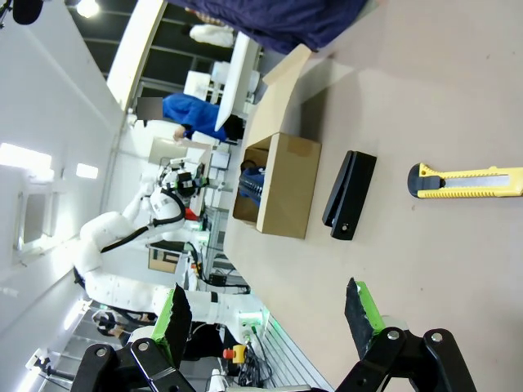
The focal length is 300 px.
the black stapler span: 12.2 centimetres
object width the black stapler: 4.9 centimetres
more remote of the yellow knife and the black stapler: The black stapler
